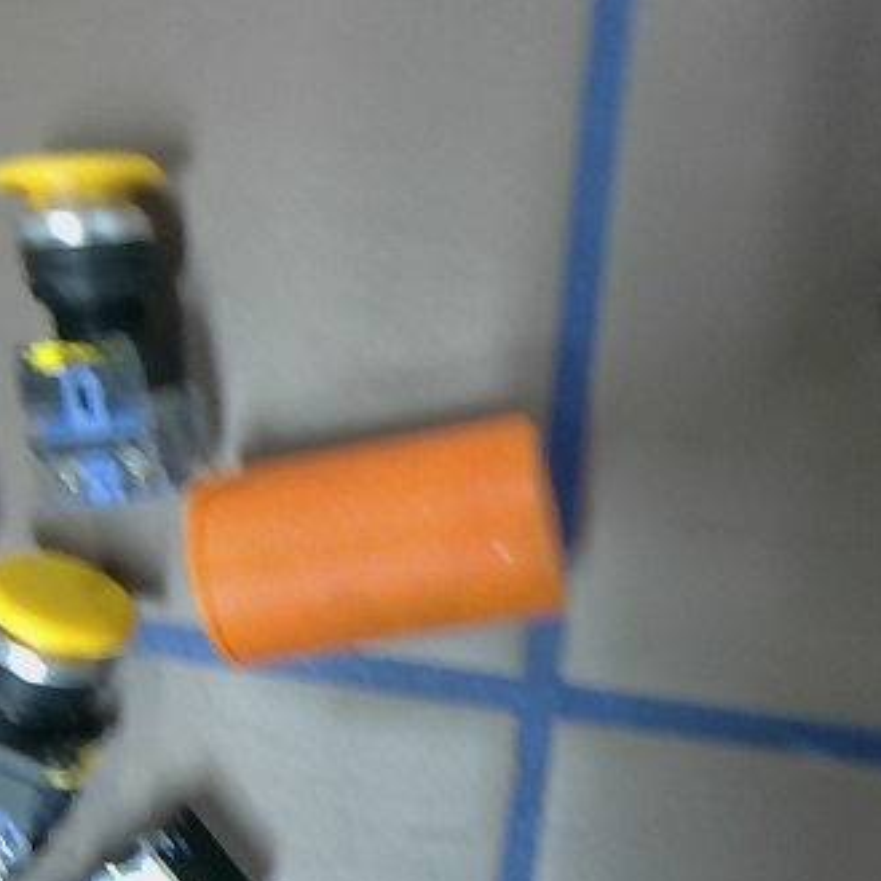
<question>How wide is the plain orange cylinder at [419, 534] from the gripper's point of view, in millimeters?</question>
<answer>Looks like 45 mm.</answer>
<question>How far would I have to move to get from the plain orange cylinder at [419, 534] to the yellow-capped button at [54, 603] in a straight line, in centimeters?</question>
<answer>About 9.3 cm.</answer>
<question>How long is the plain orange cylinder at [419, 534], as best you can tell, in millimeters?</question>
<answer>Estimated 84 mm.</answer>
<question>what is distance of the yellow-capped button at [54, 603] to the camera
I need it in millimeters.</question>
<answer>Its depth is about 297 mm.</answer>
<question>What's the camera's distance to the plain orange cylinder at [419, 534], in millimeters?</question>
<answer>278 mm.</answer>
